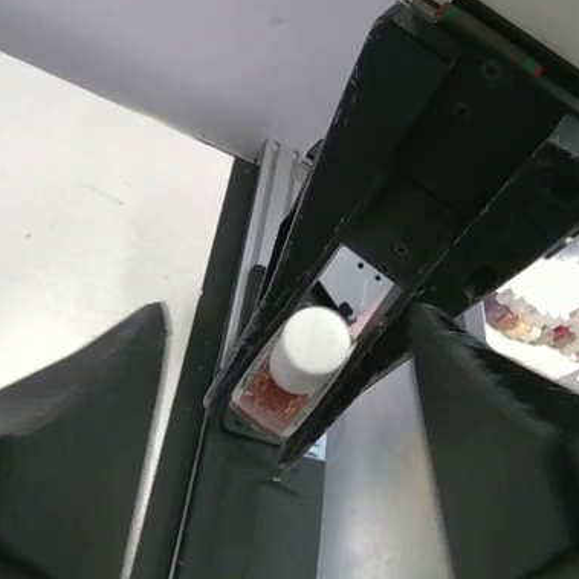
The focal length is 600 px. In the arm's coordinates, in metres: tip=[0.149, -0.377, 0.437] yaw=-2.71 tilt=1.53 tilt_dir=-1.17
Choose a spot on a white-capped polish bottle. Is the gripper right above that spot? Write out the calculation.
White-capped polish bottle: at (307, 349)
Where the gripper would land: (287, 314)
Offset right in the picture ≈ 0.002 m
Offset up in the picture ≈ -0.012 m
Picture right, in the arm's axes = (cos(yaw), sin(yaw)) = (cos(-2.71), sin(-2.71)) = (-0.908, -0.418)
Picture up, in the arm's axes = (-sin(yaw), cos(yaw)) = (0.418, -0.908)
Move = offset right × picture right + offset up × picture up = 0.002 × (-0.908, -0.418) + (-0.012) × (0.418, -0.908) = (-0.007, 0.010) m
Target = tip + move = (0.149, -0.377) + (-0.007, 0.010) = (0.142, -0.367) m
Distance to move = √((-0.007)² + 0.010²) = 0.012 m
Lined up (within 0.02 m)? 0.012 < 0.02, so yes
